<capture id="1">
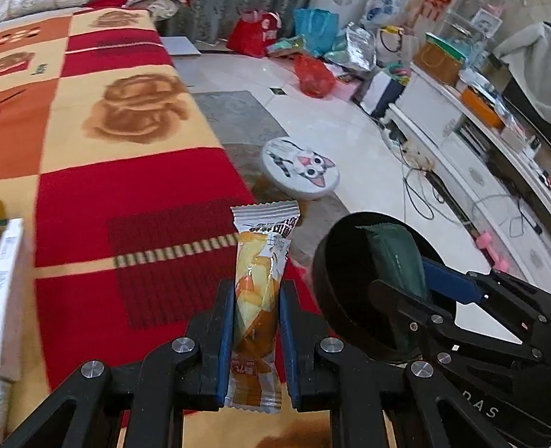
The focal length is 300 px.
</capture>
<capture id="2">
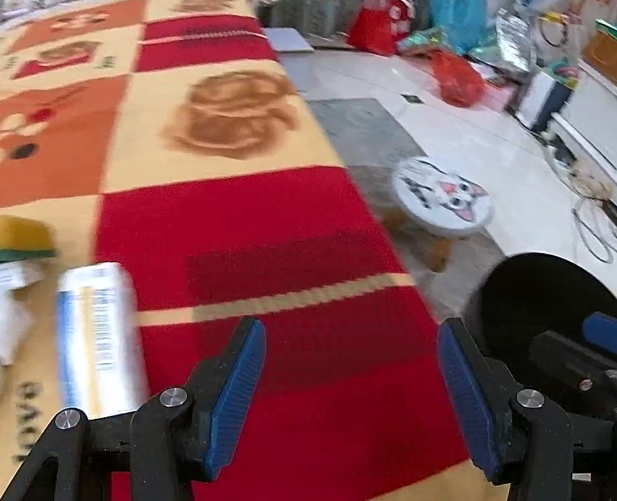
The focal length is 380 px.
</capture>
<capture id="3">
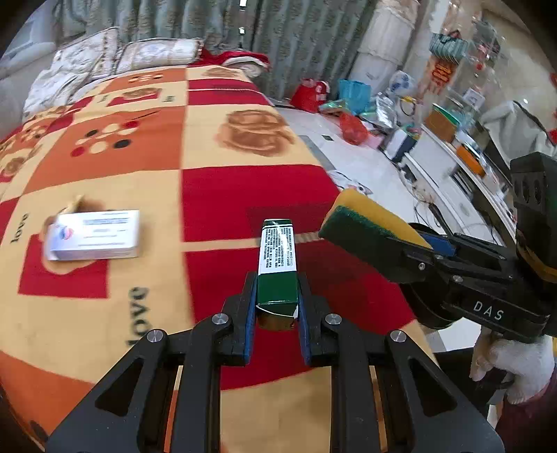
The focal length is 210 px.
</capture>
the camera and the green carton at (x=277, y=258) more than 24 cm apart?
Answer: Nope.
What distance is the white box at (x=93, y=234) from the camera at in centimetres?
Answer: I'd say 15.6 cm.
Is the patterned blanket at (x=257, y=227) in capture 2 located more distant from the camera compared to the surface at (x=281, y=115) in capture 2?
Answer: Nope.
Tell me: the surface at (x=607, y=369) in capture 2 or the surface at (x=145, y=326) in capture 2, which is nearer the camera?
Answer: The surface at (x=607, y=369) in capture 2 is closest.
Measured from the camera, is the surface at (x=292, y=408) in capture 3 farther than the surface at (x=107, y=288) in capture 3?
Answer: Nope.
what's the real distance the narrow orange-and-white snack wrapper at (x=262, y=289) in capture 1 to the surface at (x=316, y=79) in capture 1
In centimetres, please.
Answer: It comes to 180.5 cm.
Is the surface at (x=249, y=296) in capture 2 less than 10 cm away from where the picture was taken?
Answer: Nope.
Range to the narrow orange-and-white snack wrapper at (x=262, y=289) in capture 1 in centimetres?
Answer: Depth: 10.8 cm.
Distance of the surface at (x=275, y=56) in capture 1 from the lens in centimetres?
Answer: Somewhere near 193.4 cm.
